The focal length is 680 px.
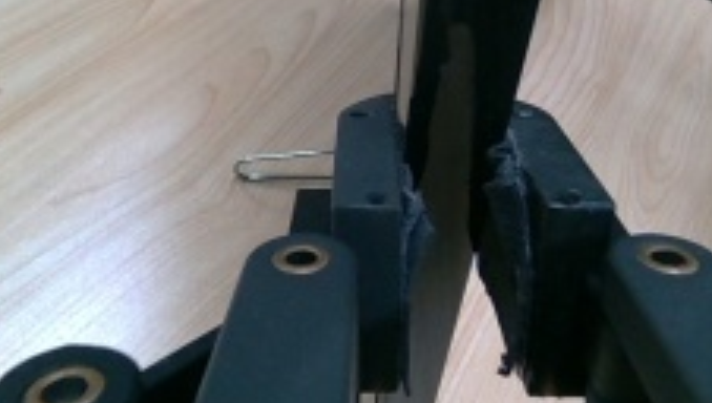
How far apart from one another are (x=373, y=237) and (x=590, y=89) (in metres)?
0.40

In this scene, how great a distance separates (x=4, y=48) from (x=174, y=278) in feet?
0.45

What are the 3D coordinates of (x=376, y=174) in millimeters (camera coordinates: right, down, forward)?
(3, -4, 88)

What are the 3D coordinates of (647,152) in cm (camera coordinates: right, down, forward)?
(18.4, -3.1, 42.6)

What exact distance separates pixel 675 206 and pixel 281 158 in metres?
0.24

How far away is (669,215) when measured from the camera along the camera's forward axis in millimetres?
397

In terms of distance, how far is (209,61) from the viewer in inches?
13.50

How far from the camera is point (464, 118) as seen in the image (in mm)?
90

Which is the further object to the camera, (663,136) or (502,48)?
(663,136)

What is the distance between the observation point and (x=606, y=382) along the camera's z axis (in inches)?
3.11

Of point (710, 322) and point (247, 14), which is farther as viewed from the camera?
point (247, 14)

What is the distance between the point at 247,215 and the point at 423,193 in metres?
0.21

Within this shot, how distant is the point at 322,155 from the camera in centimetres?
33.3

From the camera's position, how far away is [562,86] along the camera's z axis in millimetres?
433

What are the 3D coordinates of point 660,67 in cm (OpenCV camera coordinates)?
(22.3, -9.8, 48.9)

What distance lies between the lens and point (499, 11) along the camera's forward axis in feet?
0.26

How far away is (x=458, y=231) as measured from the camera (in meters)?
0.10

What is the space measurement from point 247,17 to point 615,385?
0.33 m

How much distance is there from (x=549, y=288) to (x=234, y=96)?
27.3cm

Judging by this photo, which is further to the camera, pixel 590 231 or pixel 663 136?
pixel 663 136

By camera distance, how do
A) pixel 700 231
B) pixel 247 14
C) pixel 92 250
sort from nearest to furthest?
1. pixel 92 250
2. pixel 247 14
3. pixel 700 231

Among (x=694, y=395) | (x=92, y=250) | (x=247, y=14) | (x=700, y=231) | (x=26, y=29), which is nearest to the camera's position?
(x=694, y=395)

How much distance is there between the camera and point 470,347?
0.30m
